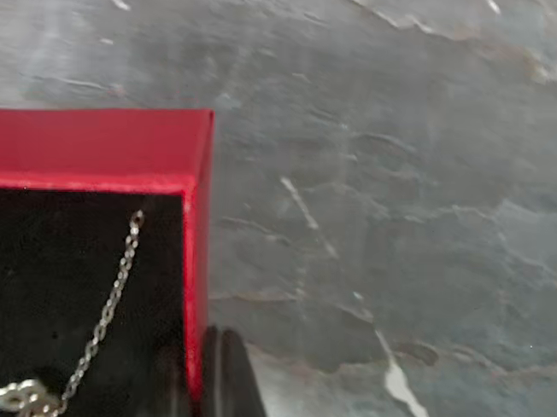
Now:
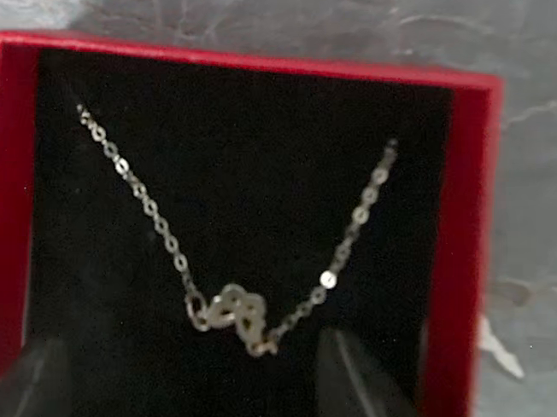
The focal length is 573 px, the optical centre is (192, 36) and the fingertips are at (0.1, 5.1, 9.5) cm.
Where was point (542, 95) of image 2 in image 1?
[448, 200]
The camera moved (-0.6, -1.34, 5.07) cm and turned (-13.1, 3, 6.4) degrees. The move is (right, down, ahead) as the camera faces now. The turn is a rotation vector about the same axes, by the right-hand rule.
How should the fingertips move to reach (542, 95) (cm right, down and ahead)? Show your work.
Same point in image 1: (448, 200)
Lens distortion: small
Corrected for the turn = (448, 200) rotated by (13.1, -3, -6.4) degrees = (414, 37)
Shift in x = 414 − 542 = -128 px
Pixels from centre = 414 − 192 = 222 px
Depth = (focal length × move right − pixels from centre × move ahead) ÷ shift = (573 × (-0.6) − 222 × 5.07) ÷ (-128) = (-343.8 − 1125.54) ÷ (-128) = -1469.34 ÷ (-128) = 11.5 cm
Right of the camera = (x − centre x) × depth ÷ focal length = (542 − 192) × 11.5 ÷ 573 = 7.0 cm
Down from the camera = (y − centre y) × depth ÷ focal length = (95 − 36) × 11.5 ÷ 573 = 1.2 cm
Offset = (right, down, depth) − fingertips = (7.0, 1.2, 11.5) − (0.1, 5.1, 9.5) = (6.9, -3.9, 2.0) cm
Would the fingertips close on that exact spot? no
